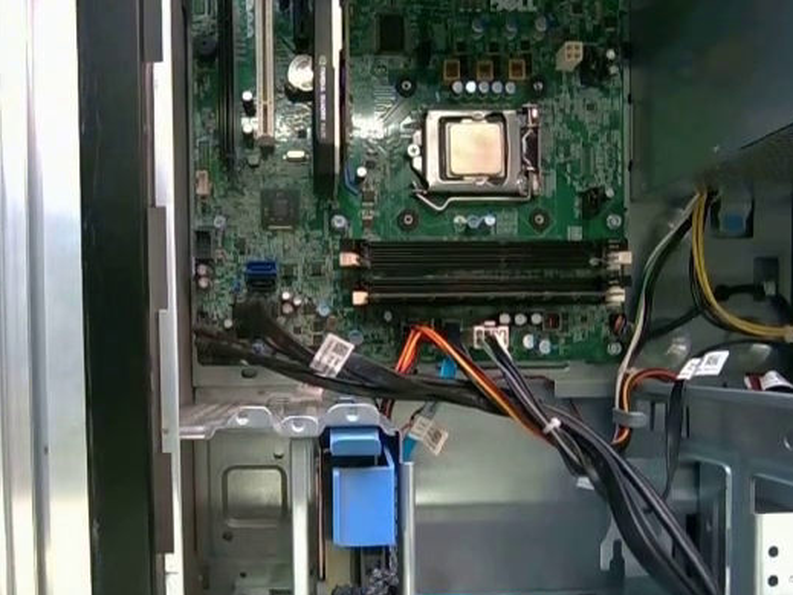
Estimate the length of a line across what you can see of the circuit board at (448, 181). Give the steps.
Real size ≈ 24.3 cm
Edge pixels: (194, 181), (624, 181)
Apparent size = 624 - 194 = 430 px
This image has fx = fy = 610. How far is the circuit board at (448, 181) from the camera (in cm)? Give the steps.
Depth = focal length · real size / apparent size = 610 · 24.3 / 430 = 34.5 cm
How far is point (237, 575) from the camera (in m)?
0.35
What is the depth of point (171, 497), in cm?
18.9
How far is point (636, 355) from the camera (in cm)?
33.5
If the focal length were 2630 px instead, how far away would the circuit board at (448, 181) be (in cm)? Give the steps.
Depth = focal length · real size / apparent size = 2630 · 24.3 / 430 = 148.6 cm
